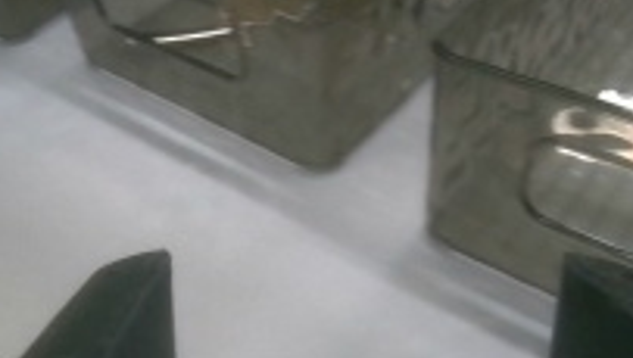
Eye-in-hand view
Question: How far back from the lens is the spot at (385, 250)?
Answer: 0.24 m.

Question: Tell me which of the spot at (144, 85) and the spot at (285, 104) sits nearer to the lens.
Answer: The spot at (285, 104).

Question: Which is closest to the camera between the spot at (285, 54) and the spot at (484, 144)?
Answer: The spot at (484, 144).

Question: Check whether the spot at (191, 104) lies at a greater depth than the spot at (466, 144). Answer yes or no.
Answer: Yes.

Question: If I drew a straight line from the spot at (191, 104) to the spot at (144, 85), how long would it be?
Answer: 0.03 m.

